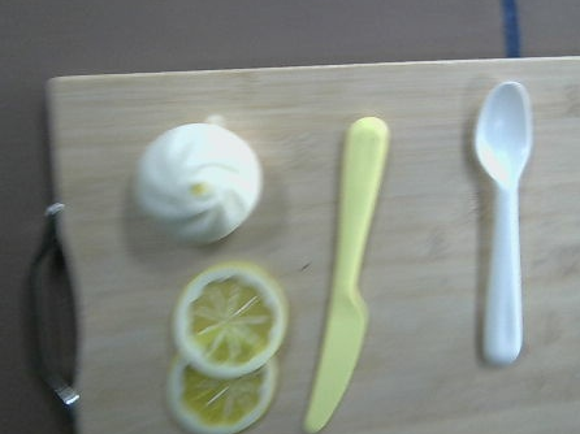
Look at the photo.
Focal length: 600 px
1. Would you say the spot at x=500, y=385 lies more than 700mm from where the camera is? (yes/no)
No.
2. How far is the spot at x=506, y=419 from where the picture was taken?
Approximately 325mm.
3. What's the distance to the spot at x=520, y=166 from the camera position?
Approximately 306mm.
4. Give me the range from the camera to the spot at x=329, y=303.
Approximately 304mm.
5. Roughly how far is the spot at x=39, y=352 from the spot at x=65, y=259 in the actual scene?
Approximately 51mm.
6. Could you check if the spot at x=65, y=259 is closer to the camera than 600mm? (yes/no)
Yes.
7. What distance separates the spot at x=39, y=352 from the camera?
Approximately 305mm.
